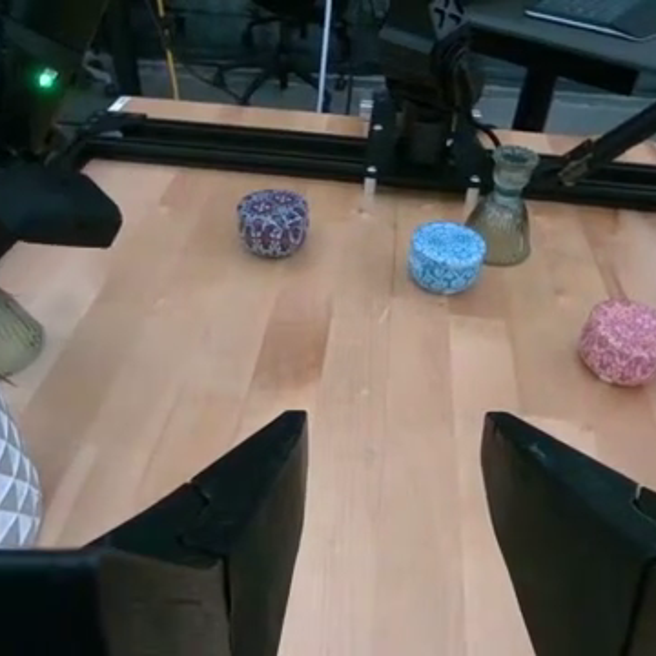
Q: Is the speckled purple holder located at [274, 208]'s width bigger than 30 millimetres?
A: yes
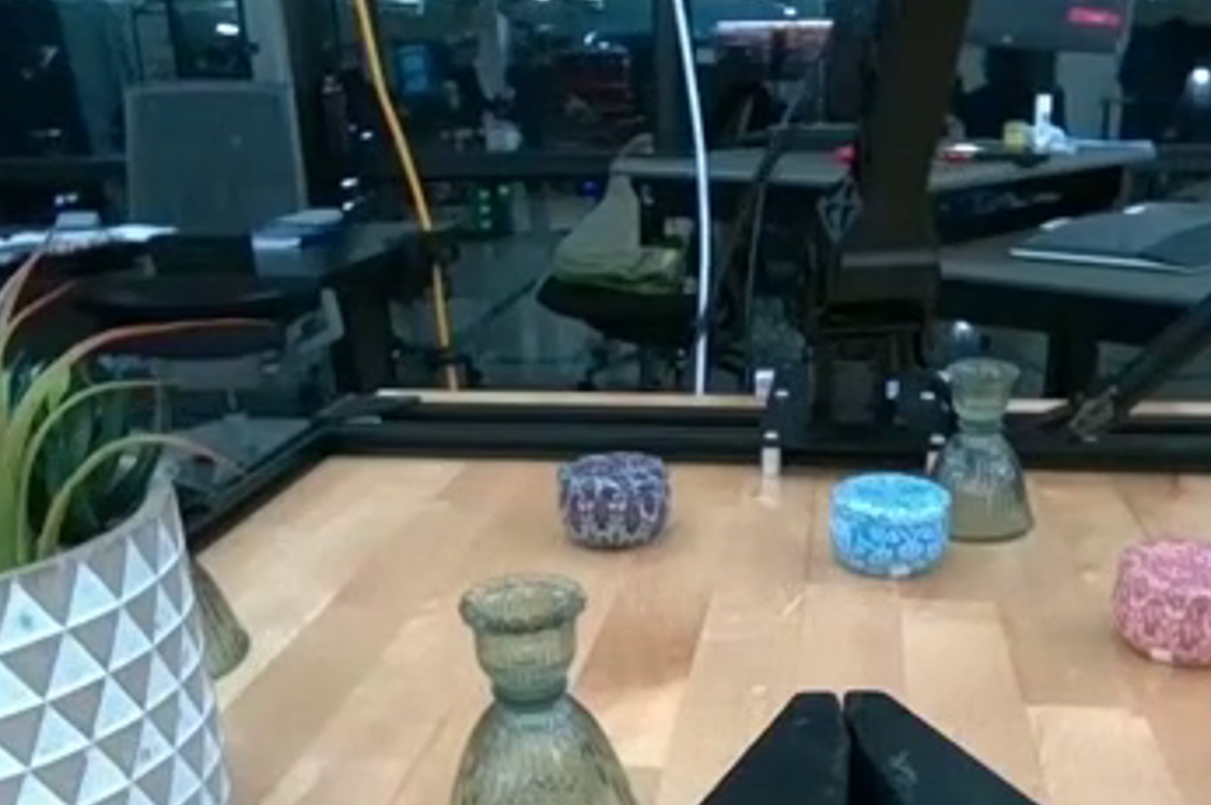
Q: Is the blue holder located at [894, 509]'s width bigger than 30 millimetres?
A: yes
